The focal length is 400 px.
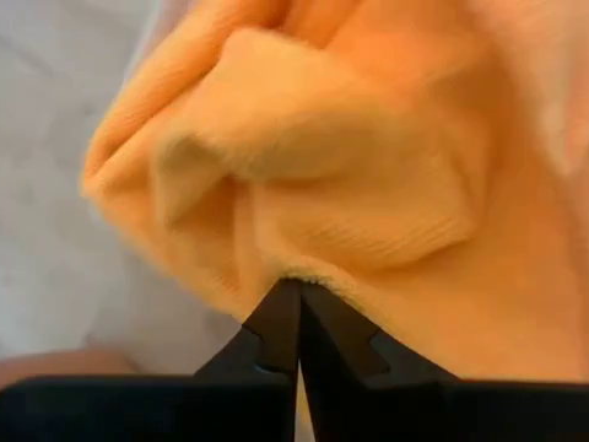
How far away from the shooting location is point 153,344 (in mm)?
229

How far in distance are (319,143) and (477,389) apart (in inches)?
2.85

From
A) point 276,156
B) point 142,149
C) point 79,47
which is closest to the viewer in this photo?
point 276,156

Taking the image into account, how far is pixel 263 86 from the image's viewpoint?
102 millimetres

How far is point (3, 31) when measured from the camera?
271mm

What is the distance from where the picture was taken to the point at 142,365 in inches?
9.09

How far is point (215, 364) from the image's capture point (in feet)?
0.202

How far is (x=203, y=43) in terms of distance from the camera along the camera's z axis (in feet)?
0.396

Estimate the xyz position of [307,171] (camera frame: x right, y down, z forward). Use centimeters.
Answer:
(0.3, -1.3, 10.3)

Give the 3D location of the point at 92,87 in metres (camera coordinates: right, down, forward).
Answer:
(-0.130, -0.085, 0.246)

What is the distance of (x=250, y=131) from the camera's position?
0.320ft

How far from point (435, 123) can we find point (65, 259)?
240 mm

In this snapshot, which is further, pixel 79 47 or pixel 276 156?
pixel 79 47

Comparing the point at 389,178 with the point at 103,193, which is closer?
the point at 389,178

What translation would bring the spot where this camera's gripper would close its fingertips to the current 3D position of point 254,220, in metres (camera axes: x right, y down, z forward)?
(-0.013, -0.019, 0.001)

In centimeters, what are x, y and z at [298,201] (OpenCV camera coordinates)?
(0.1, -0.5, 10.5)

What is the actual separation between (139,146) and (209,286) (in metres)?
0.050

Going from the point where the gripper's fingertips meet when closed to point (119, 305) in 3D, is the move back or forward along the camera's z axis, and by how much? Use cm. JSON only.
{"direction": "forward", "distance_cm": 12.8}

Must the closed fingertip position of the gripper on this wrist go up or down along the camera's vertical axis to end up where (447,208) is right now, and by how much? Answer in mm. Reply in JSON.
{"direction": "up", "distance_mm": 22}

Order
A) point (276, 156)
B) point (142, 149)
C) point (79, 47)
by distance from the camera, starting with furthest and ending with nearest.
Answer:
point (79, 47) > point (142, 149) > point (276, 156)

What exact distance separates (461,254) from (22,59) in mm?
306

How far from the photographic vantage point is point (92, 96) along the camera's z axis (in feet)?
0.806

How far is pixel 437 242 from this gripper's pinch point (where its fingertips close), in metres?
0.038

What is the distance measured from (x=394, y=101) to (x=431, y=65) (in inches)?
0.72

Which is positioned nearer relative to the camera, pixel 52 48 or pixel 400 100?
pixel 400 100

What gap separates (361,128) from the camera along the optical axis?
0.100m

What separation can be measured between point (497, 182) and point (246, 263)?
79 millimetres
